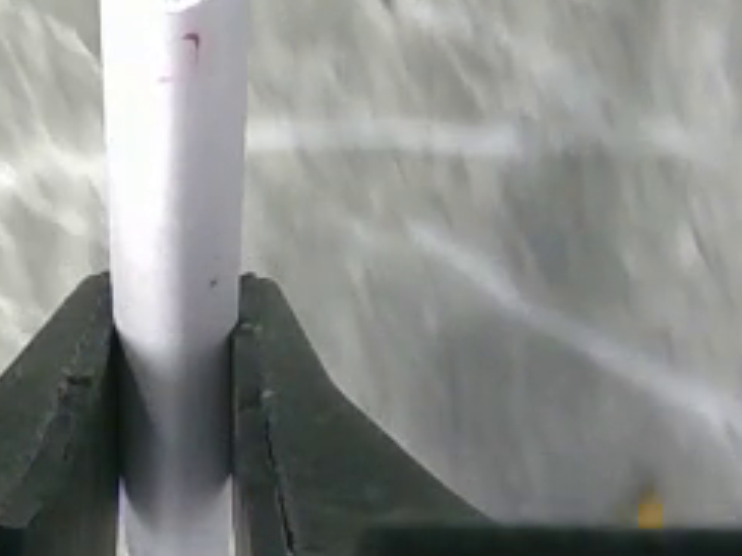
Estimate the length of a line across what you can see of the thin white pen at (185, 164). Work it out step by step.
Actual size ≈ 1.2 cm
Opposite edges: (108, 164), (242, 164)
Size in the image = 242 - 108 = 134 px
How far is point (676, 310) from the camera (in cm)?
18.8
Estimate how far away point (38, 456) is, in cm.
8.9
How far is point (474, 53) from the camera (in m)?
0.188
